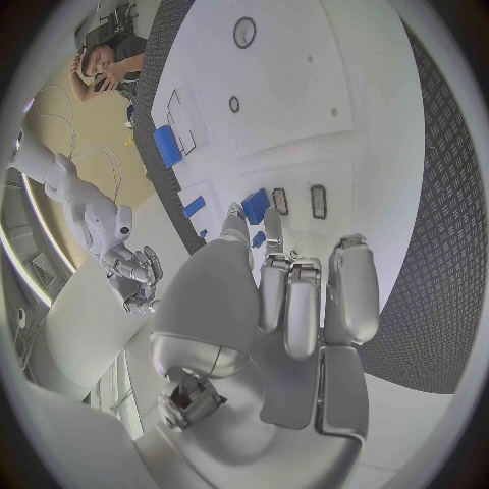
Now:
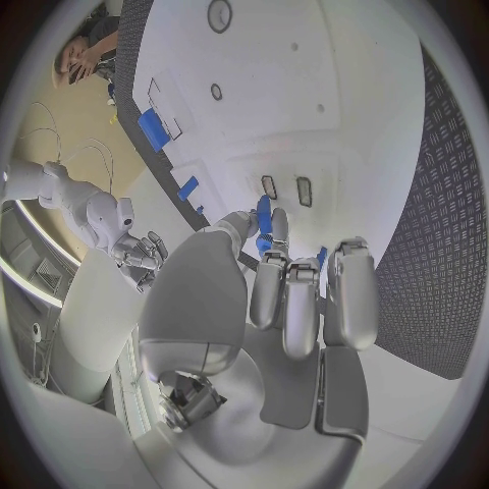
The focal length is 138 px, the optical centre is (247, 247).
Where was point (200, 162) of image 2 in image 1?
[209, 181]
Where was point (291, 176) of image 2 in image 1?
[305, 186]
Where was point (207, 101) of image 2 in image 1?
[224, 114]
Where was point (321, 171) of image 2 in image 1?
[335, 178]
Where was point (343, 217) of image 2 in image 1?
[358, 228]
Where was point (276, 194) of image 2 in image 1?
[287, 208]
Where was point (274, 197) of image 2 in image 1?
[285, 212]
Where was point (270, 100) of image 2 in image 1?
[286, 108]
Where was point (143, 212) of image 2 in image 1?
[145, 236]
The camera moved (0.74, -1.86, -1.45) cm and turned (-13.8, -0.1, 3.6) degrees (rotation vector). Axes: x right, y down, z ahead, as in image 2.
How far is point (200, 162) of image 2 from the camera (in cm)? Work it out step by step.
In image 1: (209, 181)
Lens distortion: too large to triangulate
Depth ≈ 18.5 cm
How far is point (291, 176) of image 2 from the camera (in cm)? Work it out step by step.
In image 1: (305, 186)
Lens distortion: too large to triangulate
Depth ≈ 10.3 cm
